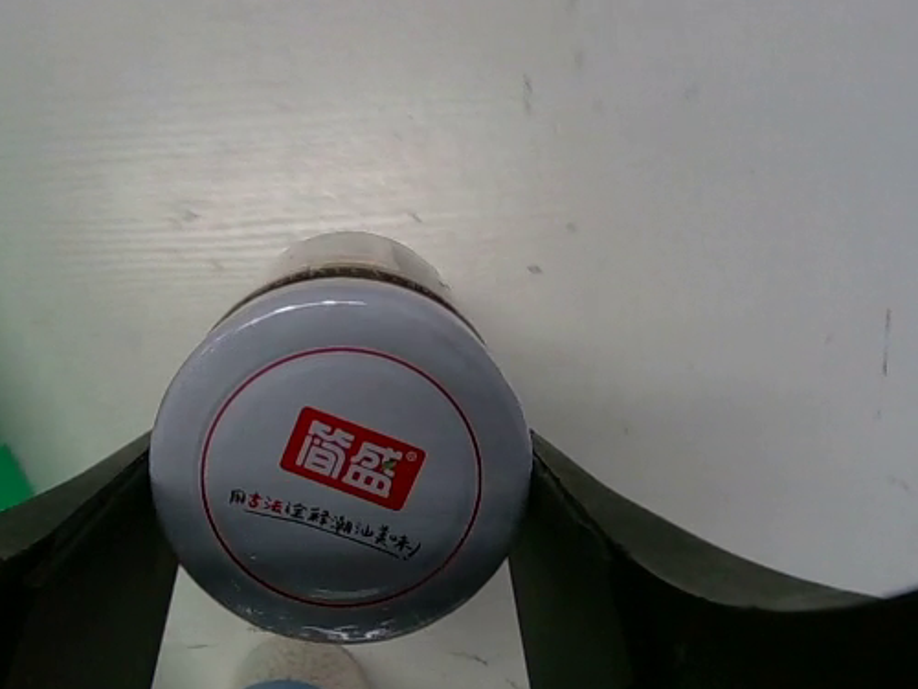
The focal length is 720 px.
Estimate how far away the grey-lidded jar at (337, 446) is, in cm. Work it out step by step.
Physical span: about 5.9 cm
Edges: (213, 330), (484, 583)
Span in pixels = sqrt((484 - 213)^2 + (583 - 330)^2) = 371 px
Depth = focal length * physical span / span in pixels = 720 * 5.9 / 371 = 11.5 cm
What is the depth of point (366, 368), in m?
0.11
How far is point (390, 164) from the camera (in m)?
0.29
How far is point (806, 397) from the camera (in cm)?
28.7
